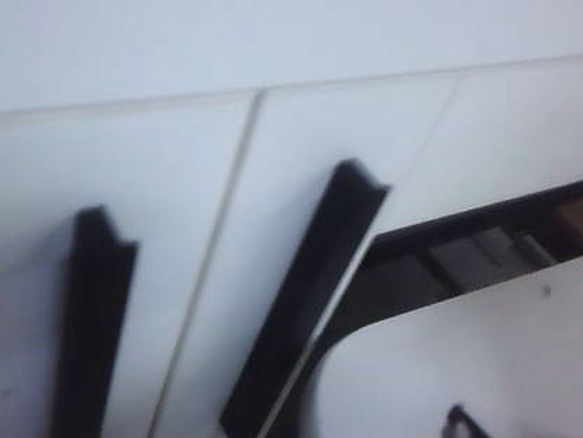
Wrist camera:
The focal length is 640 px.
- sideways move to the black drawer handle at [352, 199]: Right: 3.7cm
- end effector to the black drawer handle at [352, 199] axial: 8.3cm
